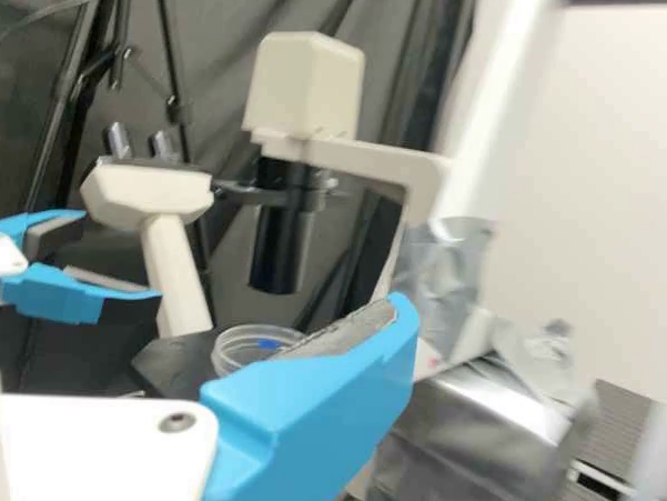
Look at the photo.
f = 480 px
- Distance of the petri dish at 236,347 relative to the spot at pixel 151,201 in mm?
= 191
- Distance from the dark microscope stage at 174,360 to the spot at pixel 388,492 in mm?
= 218
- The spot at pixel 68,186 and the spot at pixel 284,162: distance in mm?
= 606
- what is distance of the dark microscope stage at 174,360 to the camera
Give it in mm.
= 417
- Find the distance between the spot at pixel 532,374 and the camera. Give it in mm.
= 290
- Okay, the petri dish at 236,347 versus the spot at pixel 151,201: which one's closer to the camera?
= petri dish at 236,347
